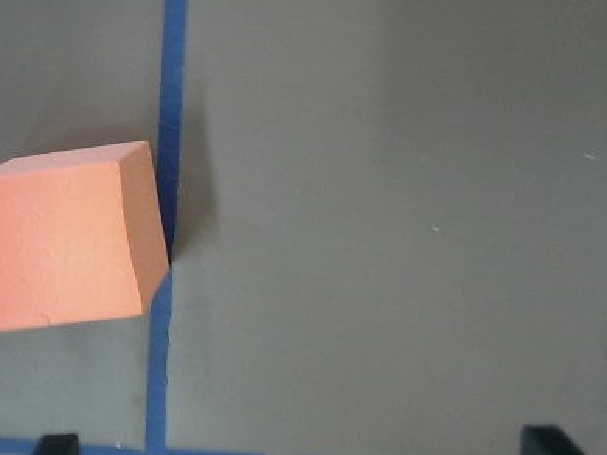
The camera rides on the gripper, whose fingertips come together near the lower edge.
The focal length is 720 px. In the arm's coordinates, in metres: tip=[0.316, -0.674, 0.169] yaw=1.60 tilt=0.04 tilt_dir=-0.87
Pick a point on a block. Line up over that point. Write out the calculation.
Block: pixel (64, 222)
Spot straight below the gripper: (284, 266)
Error right in the image ≈ -0.080 m
Error up in the image ≈ 0.033 m
Image right, in the arm's axes = (cos(yaw), sin(yaw)) = (cos(1.60), sin(1.60)) = (-0.029, 1.000)
Image up, in the arm's axes = (-sin(yaw), cos(yaw)) = (-1.000, -0.029)
Move = error right × image right + error up × image up = -0.080 × (-0.029, 1.000) + 0.033 × (-1.000, -0.029) = (-0.031, -0.081) m
New position = tip + move = (0.316, -0.674) + (-0.031, -0.081) = (0.285, -0.755) m
Distance to move = √((-0.031)² + (-0.081)²) = 0.087 m
Lined up to begin with (within 0.02 m)? 0.087 ≥ 0.02, so no
